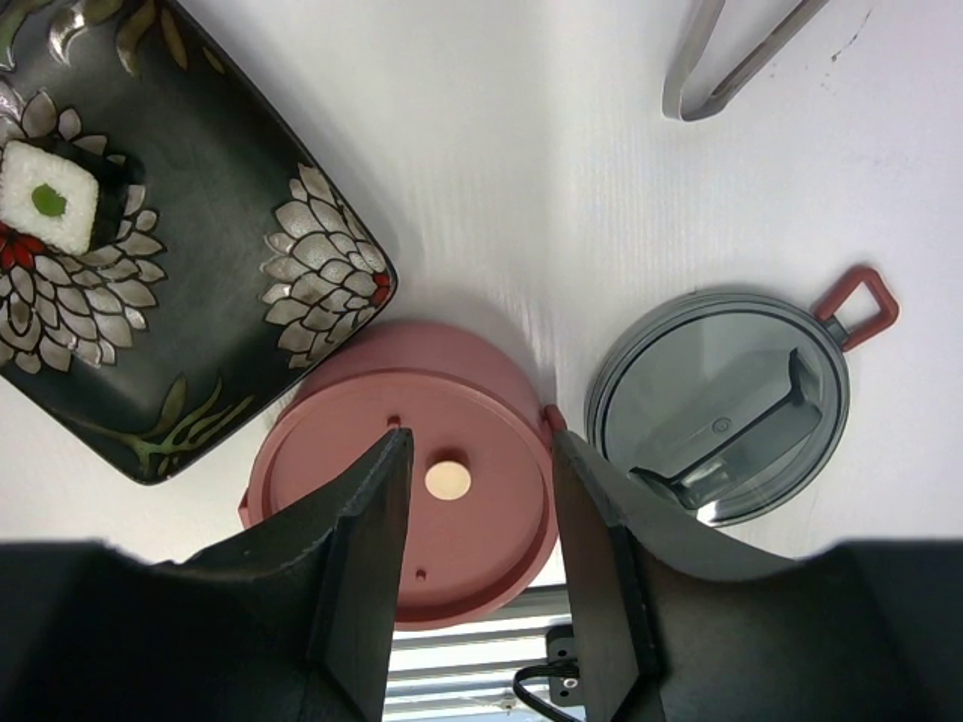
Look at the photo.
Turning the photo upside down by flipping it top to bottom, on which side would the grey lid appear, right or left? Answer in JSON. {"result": "right"}
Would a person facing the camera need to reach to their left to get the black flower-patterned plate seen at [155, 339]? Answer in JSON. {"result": "no"}
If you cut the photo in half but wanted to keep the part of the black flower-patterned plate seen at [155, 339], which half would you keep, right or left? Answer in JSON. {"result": "left"}
